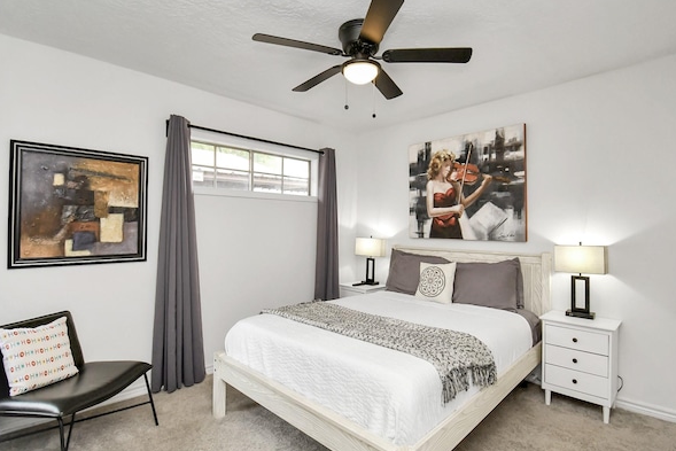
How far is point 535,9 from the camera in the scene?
2.12m

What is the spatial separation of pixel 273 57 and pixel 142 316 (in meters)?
2.34

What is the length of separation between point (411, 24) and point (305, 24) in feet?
2.17

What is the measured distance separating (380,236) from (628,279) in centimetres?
250

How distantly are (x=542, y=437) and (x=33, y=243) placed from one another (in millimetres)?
3685

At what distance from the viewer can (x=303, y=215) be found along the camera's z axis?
167 inches

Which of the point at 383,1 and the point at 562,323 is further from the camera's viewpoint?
the point at 562,323

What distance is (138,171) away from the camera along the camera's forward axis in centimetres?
305

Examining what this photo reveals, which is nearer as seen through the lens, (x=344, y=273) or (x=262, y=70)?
(x=262, y=70)

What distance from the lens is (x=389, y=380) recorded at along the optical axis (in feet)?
5.62

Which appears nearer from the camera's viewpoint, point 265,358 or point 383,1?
point 383,1

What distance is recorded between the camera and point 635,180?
9.21 feet

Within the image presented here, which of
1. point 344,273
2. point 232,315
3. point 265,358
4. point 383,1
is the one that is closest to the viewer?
point 383,1

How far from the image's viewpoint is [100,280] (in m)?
2.87

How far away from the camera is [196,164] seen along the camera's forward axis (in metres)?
3.55

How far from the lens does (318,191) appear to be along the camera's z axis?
14.3 ft

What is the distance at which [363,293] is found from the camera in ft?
13.7

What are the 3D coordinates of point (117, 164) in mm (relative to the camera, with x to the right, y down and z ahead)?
(-1764, -486, 2945)

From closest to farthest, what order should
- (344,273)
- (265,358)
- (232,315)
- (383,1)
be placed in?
(383,1)
(265,358)
(232,315)
(344,273)

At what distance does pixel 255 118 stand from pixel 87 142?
1.55m

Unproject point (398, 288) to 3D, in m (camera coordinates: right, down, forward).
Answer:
(0.63, 0.66, 3.82)

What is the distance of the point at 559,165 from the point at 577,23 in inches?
49.9

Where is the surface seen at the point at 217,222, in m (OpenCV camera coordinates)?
(-1.16, -0.03, 3.54)
